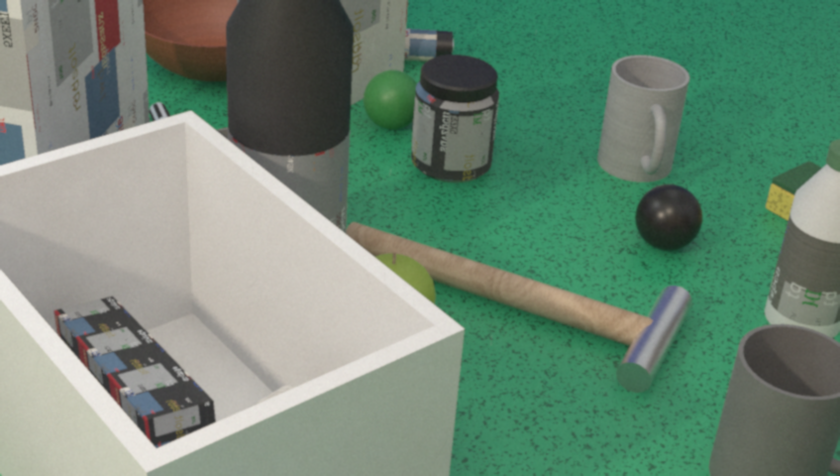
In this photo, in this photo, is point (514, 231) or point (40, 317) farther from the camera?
point (514, 231)

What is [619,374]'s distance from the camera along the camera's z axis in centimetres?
96.3

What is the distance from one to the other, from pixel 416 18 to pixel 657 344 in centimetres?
63.4

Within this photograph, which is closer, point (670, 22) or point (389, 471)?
point (389, 471)

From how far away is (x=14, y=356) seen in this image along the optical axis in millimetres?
746

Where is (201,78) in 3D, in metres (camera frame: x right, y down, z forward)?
(-0.217, -0.158, 1.301)

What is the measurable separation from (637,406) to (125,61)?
500 mm

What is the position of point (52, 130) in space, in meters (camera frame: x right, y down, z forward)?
(-0.272, -0.080, 0.973)

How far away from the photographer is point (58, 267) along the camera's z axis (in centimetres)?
90.3

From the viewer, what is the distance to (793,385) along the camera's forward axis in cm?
89.7

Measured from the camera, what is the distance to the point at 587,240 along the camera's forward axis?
1130 millimetres

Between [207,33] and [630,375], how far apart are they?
66.0cm

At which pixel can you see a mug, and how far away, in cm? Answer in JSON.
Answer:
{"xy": [642, 118], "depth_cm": 118.1}

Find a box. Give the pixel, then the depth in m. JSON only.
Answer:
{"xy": [135, 370], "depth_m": 0.799}

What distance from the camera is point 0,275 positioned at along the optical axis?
751 millimetres

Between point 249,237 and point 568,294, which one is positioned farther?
point 568,294

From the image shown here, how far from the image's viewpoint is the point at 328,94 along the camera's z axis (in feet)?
2.943

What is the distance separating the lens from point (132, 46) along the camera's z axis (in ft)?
3.586

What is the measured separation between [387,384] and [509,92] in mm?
682
